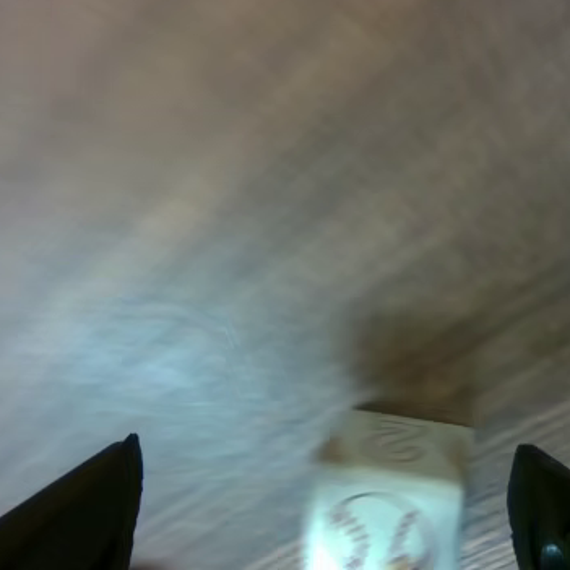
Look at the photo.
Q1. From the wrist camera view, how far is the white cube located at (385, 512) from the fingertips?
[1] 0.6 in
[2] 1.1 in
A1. 1

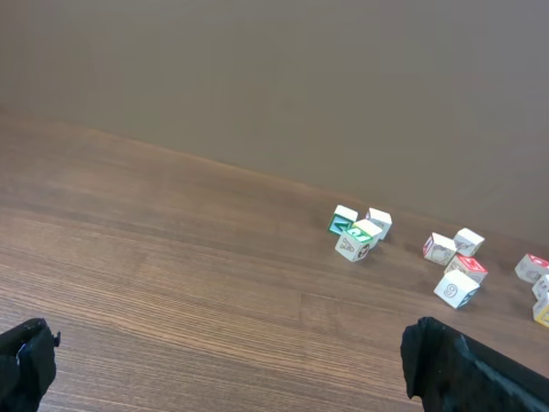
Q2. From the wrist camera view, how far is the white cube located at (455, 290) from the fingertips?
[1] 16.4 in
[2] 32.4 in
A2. 1

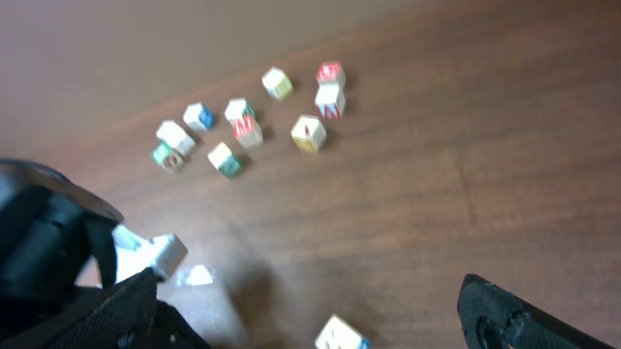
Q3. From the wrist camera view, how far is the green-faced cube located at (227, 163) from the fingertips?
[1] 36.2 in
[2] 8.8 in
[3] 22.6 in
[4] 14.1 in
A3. 4

